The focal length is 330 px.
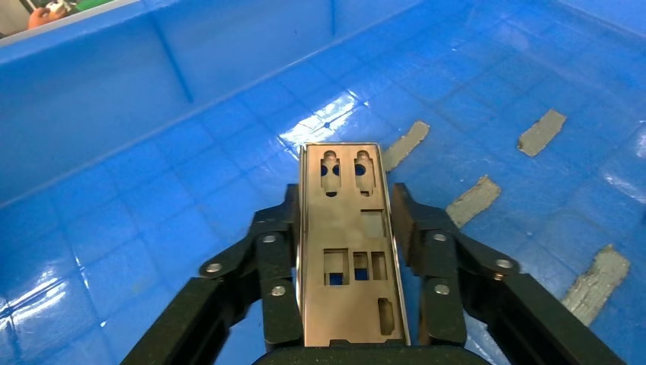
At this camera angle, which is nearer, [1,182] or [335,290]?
[335,290]

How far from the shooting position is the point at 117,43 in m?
0.169

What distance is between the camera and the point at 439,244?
11.3cm

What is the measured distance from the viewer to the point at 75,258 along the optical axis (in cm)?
16.7

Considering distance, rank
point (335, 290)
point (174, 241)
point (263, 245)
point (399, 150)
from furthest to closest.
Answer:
point (399, 150) > point (174, 241) > point (335, 290) > point (263, 245)

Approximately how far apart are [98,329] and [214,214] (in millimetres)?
72

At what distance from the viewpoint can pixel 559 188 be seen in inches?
7.17

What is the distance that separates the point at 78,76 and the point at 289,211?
0.435ft

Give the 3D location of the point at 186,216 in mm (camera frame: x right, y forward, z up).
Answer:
(-74, 179, -16)

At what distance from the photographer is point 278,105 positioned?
8.80 inches

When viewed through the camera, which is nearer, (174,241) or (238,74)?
(174,241)

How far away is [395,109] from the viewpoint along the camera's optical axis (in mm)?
219

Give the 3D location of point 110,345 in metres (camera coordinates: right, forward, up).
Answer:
(-0.094, 0.144, -0.070)

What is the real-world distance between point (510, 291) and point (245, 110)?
185 millimetres

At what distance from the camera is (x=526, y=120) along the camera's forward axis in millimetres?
211

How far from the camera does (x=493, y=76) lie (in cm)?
23.4

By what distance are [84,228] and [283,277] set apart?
0.140m

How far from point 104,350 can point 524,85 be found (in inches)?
11.29

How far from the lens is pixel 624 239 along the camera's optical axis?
0.543 ft

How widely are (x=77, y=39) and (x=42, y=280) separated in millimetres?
119

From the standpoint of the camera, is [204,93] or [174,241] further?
[204,93]

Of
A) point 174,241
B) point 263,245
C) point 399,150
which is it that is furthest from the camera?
point 399,150

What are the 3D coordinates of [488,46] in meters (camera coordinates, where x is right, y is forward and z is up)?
(0.126, 0.252, 0.108)
